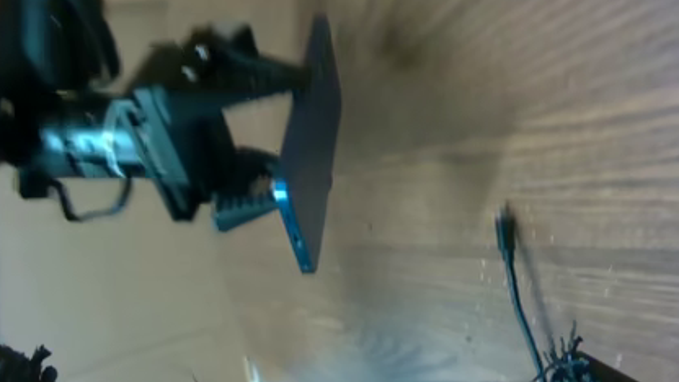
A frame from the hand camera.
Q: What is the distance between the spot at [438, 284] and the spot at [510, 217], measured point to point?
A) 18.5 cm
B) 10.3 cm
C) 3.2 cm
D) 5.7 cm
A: B
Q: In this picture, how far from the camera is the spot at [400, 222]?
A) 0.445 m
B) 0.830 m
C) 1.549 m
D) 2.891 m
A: A
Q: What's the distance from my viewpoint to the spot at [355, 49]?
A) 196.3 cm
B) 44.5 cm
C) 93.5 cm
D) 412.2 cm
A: B
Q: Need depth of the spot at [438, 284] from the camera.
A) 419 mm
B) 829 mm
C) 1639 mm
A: A
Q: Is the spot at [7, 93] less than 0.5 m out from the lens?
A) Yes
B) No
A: A
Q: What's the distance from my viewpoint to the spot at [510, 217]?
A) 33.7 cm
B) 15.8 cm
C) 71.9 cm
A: A
